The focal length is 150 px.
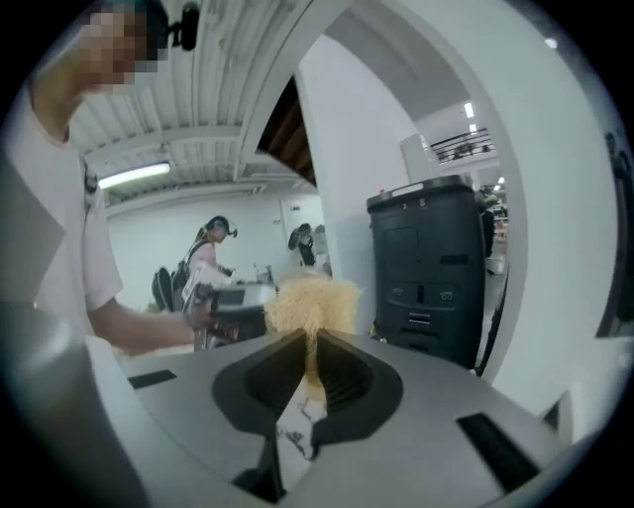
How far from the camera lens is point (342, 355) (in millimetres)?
80

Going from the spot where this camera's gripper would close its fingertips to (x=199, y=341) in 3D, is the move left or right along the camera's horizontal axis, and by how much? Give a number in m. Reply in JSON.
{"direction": "left", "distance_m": 0.138}

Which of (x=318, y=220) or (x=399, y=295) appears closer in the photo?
(x=399, y=295)

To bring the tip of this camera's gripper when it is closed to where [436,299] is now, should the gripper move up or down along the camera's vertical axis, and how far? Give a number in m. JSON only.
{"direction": "down", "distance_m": 0.131}

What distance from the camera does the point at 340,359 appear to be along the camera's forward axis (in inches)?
3.20

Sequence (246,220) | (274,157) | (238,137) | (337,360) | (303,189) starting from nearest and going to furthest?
(337,360), (238,137), (274,157), (246,220), (303,189)

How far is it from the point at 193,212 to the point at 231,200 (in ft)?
2.67

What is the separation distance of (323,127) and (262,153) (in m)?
1.58

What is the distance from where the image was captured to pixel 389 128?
1.25 meters

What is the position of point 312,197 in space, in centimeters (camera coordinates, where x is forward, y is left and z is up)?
(389.8, 2.1, 159.4)

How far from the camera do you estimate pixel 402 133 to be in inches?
56.18

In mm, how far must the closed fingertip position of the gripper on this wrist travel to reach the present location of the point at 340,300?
34

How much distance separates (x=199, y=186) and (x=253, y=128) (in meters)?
1.69

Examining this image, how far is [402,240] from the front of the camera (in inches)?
24.18

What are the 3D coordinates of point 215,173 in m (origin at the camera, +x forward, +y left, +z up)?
(2.290, 1.827, 1.562)

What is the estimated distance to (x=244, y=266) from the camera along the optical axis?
118.96 inches

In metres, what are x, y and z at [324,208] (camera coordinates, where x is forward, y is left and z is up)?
(0.872, -0.067, 0.287)

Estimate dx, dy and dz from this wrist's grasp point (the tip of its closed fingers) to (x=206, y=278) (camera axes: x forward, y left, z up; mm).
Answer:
(76, 142, 23)

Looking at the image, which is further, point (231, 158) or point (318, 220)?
point (318, 220)

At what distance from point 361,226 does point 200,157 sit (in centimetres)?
259.7

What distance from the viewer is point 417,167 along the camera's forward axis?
1271mm

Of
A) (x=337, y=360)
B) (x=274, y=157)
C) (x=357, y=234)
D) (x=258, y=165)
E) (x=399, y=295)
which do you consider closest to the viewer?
(x=337, y=360)

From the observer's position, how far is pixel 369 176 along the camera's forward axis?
998 millimetres

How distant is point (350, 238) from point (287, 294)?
32.68 inches

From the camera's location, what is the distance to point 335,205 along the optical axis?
0.83 metres

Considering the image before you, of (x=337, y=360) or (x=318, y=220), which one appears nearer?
(x=337, y=360)

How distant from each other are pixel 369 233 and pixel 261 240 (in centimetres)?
274.1
